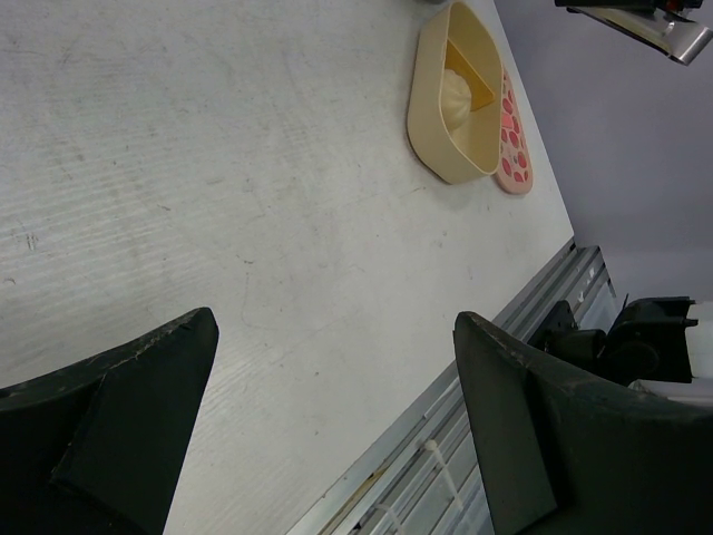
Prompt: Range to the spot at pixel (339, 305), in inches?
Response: 12.5 inches

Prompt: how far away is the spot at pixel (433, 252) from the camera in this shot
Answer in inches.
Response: 16.1 inches

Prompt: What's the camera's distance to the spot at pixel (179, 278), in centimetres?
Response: 24.1 centimetres

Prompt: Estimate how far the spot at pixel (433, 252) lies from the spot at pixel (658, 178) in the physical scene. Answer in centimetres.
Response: 43.7 centimetres

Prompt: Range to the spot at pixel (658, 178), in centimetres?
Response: 61.9 centimetres

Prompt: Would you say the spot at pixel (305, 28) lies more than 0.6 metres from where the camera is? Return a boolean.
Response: false

